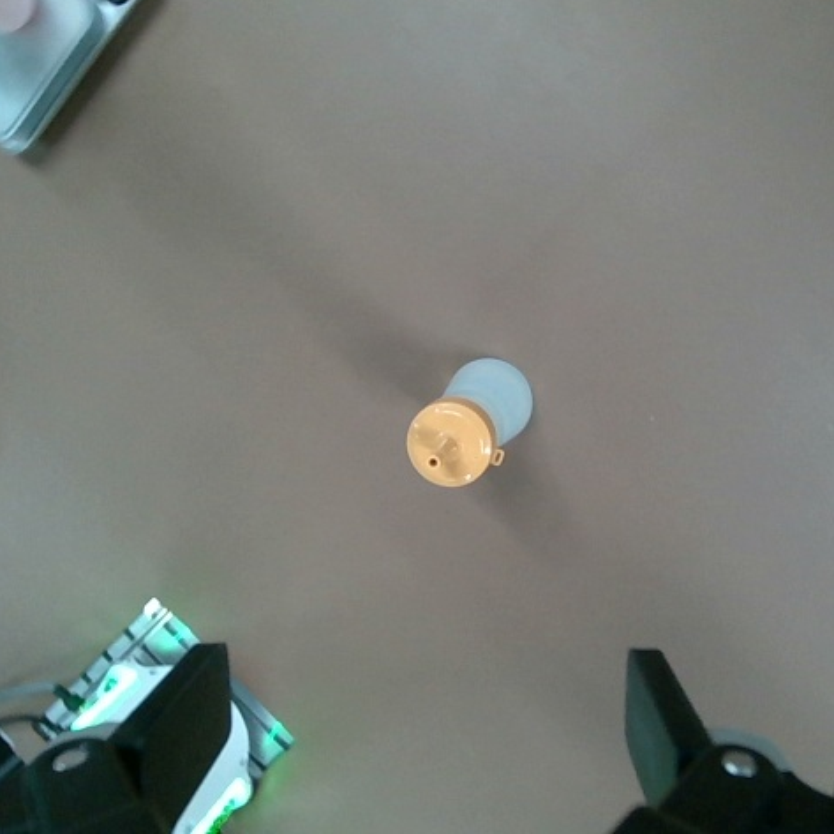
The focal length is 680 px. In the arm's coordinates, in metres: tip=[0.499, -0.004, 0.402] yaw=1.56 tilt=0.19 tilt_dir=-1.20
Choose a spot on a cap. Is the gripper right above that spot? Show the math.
Cap: pixel (452, 441)
Where the gripper would land: (547, 396)
Offset right in the image: about -0.045 m
Offset up in the image: about -0.001 m
Image right, in the arm's axes = (cos(yaw), sin(yaw)) = (cos(1.56), sin(1.56)) = (0.011, 1.000)
Image up, in the arm's axes = (-sin(yaw), cos(yaw)) = (-1.000, 0.011)
Move = offset right * image right + offset up * image up = -0.045 * (0.011, 1.000) + (-0.001) * (-1.000, 0.011) = (0.001, -0.045) m
Target = tip + move = (0.499, -0.004) + (0.001, -0.045) = (0.500, -0.049) m
Distance to move = sqrt(0.001^2 + (-0.045)^2) = 0.045 m
Lined up (within 0.02 m)? 0.045 >= 0.02, so no
